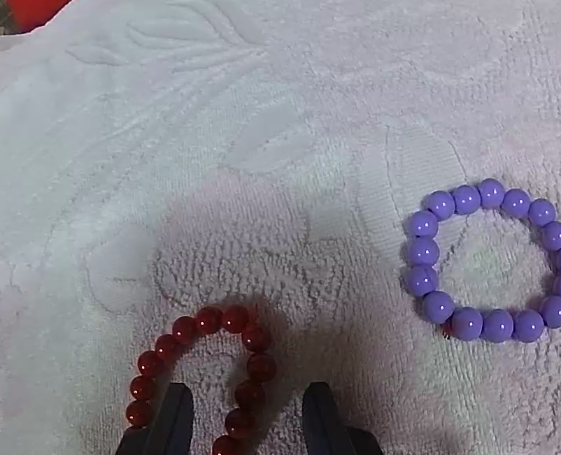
(1) What's the range from the camera to the surface at (x=481, y=221)? Roughly is fine.
Solution: Estimated at 0.13 metres.
(2) Ranking the surface at (x=437, y=52) and the surface at (x=24, y=106) by distance from the camera, which comes out farther?
Solution: The surface at (x=24, y=106), I'd say.
(3) What distance separates the surface at (x=112, y=52) from the camera? Roughly is fine.
Solution: 0.28 metres.
